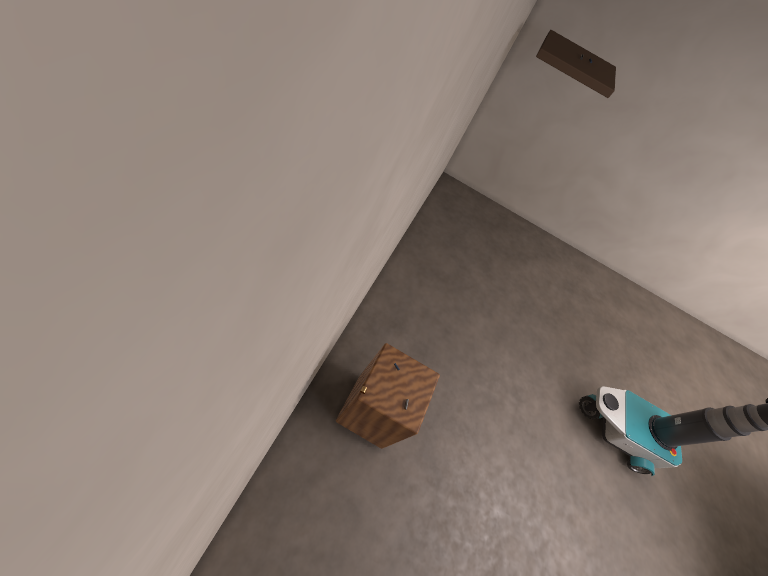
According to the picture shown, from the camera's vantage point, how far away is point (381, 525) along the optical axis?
5.110 ft

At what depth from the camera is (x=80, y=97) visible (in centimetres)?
9.2

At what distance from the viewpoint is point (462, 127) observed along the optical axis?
2022 mm

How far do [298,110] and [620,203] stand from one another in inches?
123.52

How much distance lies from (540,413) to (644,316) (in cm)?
154.9

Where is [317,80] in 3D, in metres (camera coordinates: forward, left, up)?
(0.201, 0.040, 0.123)

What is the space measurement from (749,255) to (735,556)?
2003 mm

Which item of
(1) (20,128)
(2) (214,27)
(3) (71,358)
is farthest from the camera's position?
(3) (71,358)

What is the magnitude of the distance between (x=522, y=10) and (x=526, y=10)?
329 mm

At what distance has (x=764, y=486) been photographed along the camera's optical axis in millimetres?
2313

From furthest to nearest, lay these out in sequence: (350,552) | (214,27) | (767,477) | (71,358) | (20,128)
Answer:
(767,477)
(350,552)
(71,358)
(214,27)
(20,128)

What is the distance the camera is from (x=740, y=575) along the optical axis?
1.937 m

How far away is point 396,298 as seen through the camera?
2.224m

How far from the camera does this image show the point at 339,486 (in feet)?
5.211

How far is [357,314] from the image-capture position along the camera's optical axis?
2080 mm

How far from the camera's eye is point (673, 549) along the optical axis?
190.1 cm

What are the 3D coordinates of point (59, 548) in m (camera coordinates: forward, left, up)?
(0.219, 0.210, -0.169)

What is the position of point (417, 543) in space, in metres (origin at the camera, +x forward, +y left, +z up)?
(1.562, -0.155, -1.179)

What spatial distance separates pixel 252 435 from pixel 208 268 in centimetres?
71.5

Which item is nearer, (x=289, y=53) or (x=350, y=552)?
(x=289, y=53)

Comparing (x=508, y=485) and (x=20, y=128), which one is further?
(x=508, y=485)

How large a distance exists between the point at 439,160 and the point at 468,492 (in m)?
1.697
